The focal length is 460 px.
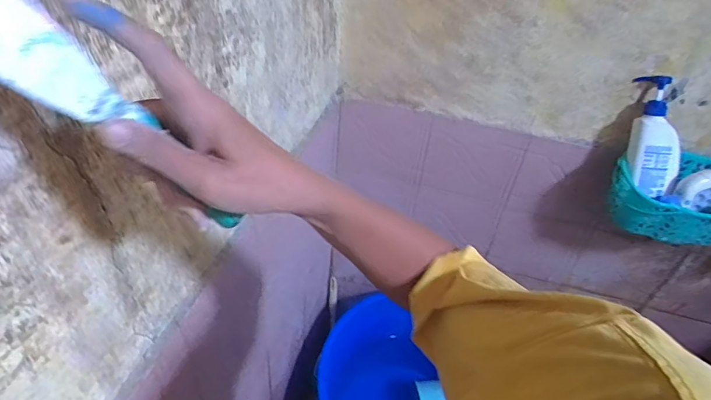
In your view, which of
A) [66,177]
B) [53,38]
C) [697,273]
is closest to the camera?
[53,38]

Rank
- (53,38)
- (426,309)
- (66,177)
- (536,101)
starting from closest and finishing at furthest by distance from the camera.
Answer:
(53,38)
(66,177)
(426,309)
(536,101)

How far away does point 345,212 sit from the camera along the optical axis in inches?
12.92

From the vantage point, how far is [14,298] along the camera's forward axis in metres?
0.31

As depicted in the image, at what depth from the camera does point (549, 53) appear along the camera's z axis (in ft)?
2.64

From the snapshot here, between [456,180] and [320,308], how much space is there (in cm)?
51.3

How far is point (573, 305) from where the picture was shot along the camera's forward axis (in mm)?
294

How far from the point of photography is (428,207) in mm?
1123

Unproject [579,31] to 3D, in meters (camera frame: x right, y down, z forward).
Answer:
(0.371, -0.278, 0.763)

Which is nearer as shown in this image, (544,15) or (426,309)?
(426,309)

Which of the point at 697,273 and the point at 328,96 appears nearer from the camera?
the point at 328,96

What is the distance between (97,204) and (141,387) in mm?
229

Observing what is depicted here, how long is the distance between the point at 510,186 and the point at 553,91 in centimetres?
23.0

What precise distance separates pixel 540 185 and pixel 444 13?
40.8cm

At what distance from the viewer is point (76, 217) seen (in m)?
0.34

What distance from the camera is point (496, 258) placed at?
3.766 feet

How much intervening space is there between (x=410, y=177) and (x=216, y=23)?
0.68m

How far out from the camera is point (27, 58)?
0.22 m

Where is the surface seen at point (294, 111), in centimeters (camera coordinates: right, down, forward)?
(-9.9, -14.5, 75.2)

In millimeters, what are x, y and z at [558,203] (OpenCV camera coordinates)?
(417, 7, 950)

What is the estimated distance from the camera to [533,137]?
897 millimetres

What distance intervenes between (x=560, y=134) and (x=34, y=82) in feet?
2.90
